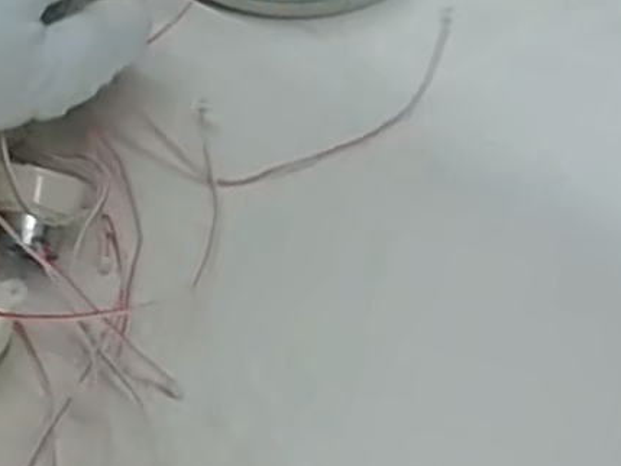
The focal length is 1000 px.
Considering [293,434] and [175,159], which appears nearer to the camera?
[293,434]

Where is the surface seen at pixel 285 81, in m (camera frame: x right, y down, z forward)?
(-0.010, -0.055, 0.369)

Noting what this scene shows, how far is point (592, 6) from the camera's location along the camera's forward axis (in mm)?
390

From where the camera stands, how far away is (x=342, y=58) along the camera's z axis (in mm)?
376

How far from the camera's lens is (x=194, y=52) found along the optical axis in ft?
1.21

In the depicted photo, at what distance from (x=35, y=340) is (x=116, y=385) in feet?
0.10

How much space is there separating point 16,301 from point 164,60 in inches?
4.51

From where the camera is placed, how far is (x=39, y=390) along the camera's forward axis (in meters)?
0.31

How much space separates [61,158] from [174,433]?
0.10m

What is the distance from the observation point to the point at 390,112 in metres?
0.36

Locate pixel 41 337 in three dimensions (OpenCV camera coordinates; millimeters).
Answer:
(-87, 34, 316)

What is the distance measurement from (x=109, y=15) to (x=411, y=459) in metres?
0.17

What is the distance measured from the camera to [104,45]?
319 millimetres

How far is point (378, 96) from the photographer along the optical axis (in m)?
0.37

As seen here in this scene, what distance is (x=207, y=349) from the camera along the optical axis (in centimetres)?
31.9

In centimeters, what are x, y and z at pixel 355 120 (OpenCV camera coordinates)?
(1.5, -4.0, 36.3)

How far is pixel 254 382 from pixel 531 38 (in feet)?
0.55

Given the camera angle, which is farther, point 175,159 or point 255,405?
point 175,159

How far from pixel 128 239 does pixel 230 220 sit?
3.6 centimetres

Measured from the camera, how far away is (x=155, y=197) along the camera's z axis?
13.37 inches
